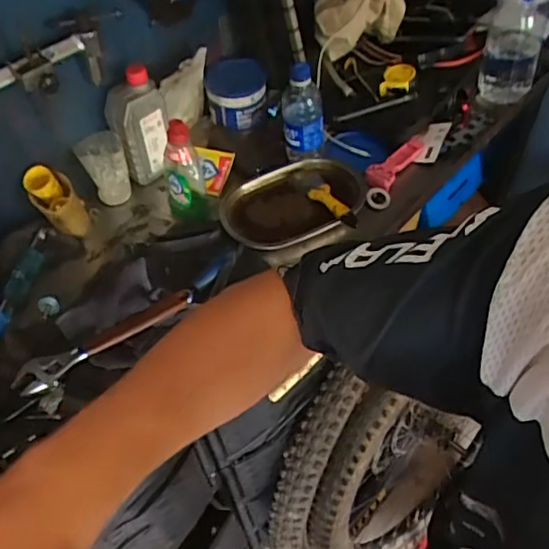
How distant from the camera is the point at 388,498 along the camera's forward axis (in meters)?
1.312

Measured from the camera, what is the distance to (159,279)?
0.800 meters

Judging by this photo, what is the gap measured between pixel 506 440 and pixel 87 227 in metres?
0.702

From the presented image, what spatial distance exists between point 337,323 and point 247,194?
545 millimetres

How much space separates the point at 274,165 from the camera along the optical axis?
93.9 cm

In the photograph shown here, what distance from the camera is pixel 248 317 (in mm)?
379

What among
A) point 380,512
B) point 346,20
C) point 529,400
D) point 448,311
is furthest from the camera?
point 380,512

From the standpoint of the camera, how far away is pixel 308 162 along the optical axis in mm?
920

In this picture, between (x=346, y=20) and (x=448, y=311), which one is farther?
(x=346, y=20)

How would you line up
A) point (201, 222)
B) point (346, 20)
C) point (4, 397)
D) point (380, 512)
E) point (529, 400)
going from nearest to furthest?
point (529, 400)
point (4, 397)
point (201, 222)
point (346, 20)
point (380, 512)

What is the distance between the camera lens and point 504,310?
285mm

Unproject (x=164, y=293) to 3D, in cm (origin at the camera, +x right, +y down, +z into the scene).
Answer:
(-14.6, 2.5, 75.3)

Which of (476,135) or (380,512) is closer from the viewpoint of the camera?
(476,135)

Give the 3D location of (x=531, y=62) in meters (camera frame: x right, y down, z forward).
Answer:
(0.427, -0.351, 0.940)

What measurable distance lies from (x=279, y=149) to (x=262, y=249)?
0.825 feet

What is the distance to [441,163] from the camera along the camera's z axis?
0.898 metres

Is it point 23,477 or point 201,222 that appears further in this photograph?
point 201,222

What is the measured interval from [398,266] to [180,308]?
17.08 inches

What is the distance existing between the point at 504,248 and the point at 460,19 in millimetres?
887

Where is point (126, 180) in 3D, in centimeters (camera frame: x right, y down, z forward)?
(-22.9, -14.6, 87.9)

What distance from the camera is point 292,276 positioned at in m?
0.411

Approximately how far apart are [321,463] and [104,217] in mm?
514

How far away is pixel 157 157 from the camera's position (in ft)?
2.963
